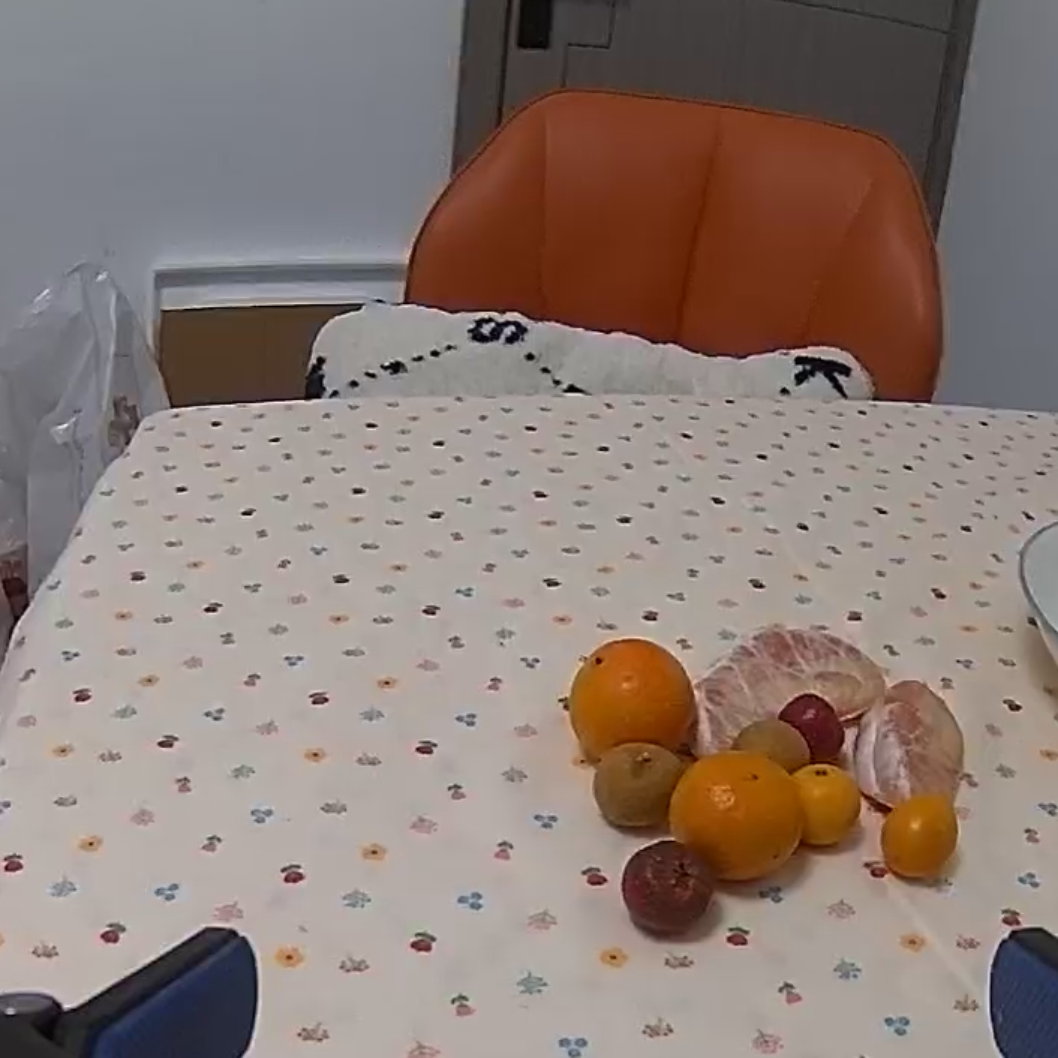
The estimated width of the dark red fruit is 2.7 cm.
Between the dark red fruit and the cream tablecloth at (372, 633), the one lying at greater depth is the cream tablecloth.
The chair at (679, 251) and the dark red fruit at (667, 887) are 81.5 cm apart.
